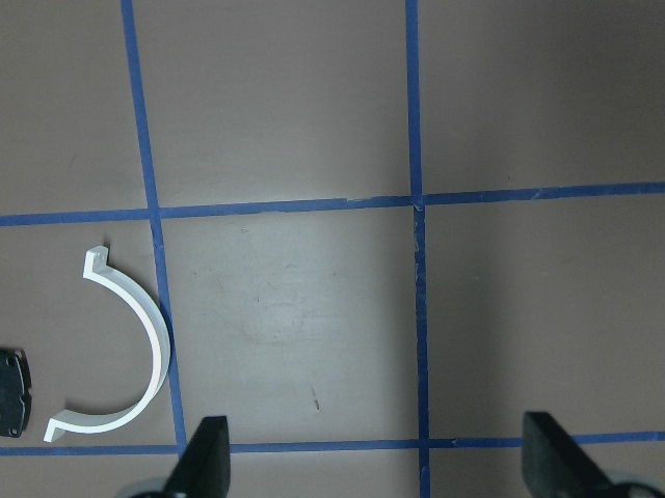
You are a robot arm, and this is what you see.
distance camera the surface at 623,208
(1) 421 mm
(2) 299 mm
1
The surface at 410,478 and the surface at 97,49: which one is nearer to the camera?
(1) the surface at 410,478
(2) the surface at 97,49
2
How far away from the viewer does the surface at 618,98 sit?
(1) 404 mm
(2) 265 mm
1
